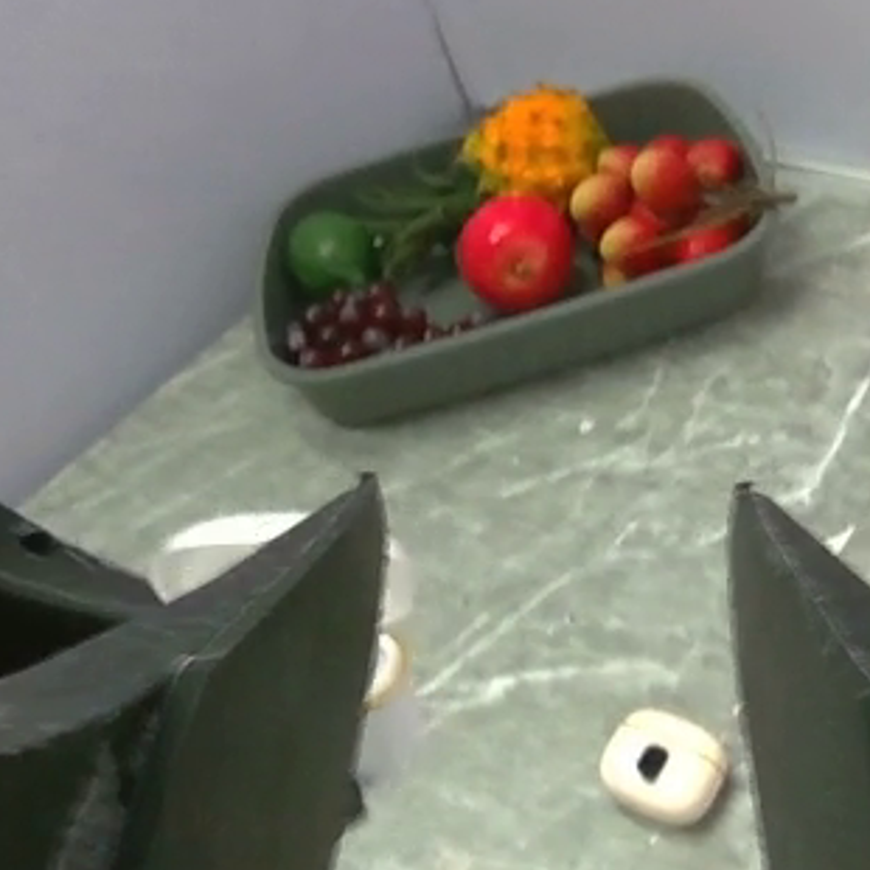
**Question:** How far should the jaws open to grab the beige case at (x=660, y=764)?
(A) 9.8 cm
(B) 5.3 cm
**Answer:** (B)

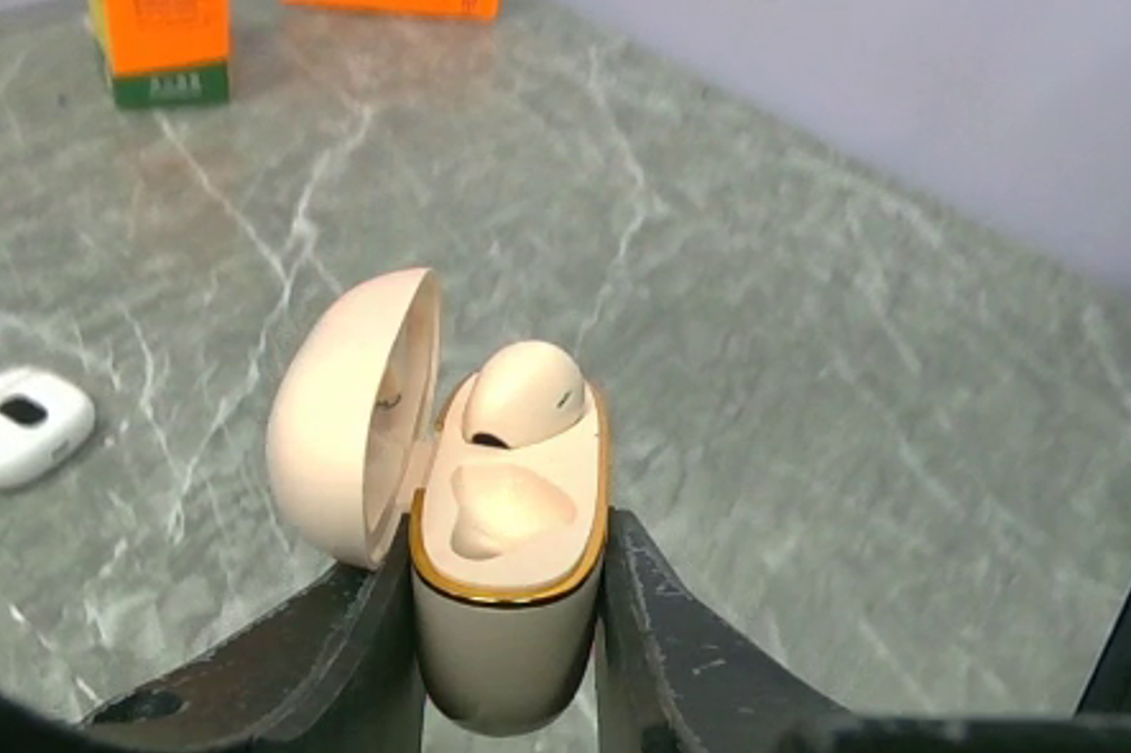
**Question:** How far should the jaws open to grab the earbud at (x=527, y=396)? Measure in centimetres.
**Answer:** 1.5 cm.

